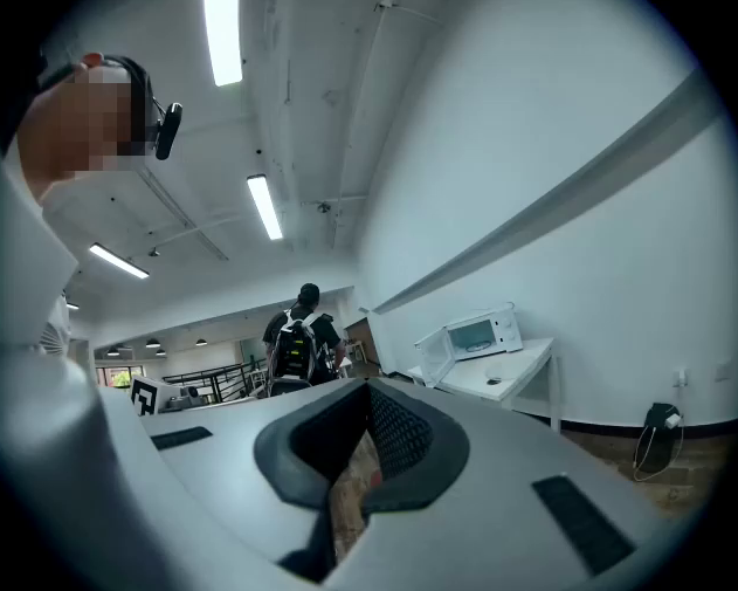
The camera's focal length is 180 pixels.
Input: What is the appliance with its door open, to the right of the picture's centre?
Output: It is a microwave.
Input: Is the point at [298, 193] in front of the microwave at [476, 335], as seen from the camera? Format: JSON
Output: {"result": false}
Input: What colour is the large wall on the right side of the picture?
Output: White
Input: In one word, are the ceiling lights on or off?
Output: On
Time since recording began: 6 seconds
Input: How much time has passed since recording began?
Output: 6 seconds
